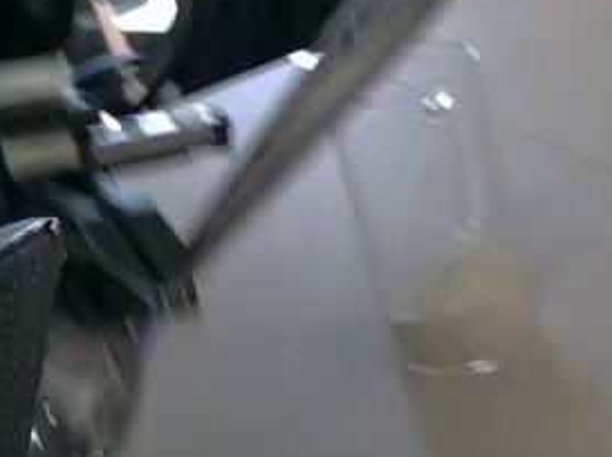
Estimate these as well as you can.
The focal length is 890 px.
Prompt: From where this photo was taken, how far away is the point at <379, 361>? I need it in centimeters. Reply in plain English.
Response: Measured from the camera, the point at <379, 361> is 39.7 centimeters away.

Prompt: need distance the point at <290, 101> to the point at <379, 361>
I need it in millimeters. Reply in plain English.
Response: The direct distance between the point at <290, 101> and the point at <379, 361> works out to 220 millimeters.

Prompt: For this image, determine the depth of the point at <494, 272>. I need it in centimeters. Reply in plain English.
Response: The depth of the point at <494, 272> is 38.8 centimeters.

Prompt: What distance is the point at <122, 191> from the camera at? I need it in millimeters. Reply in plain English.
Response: The point at <122, 191> is at a depth of 229 millimeters.

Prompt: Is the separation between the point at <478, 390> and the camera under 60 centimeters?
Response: yes

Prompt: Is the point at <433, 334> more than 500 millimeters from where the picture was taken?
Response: no

